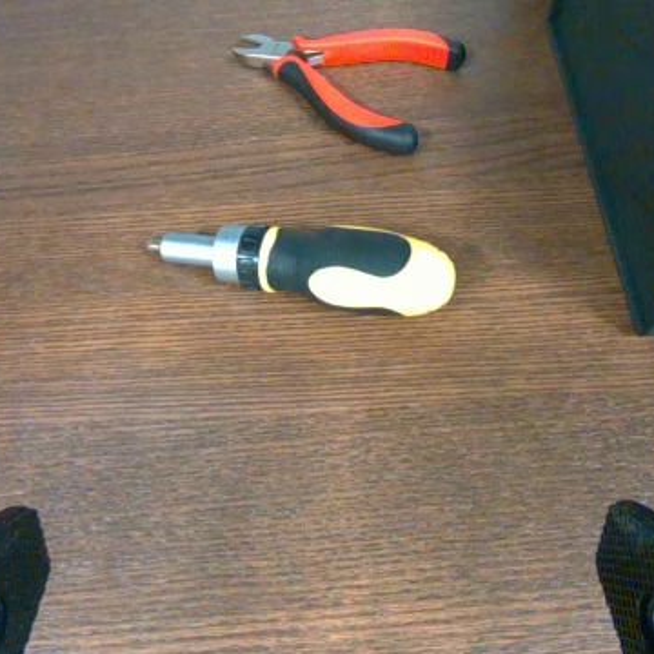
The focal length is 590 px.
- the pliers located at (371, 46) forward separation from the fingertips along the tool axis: 9.4 in
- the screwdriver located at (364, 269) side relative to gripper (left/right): right
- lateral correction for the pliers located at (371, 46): right
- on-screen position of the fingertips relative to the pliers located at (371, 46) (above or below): below
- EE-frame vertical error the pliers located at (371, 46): 2.7 in up
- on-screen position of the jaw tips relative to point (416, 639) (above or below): above
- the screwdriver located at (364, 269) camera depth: 7.7 in
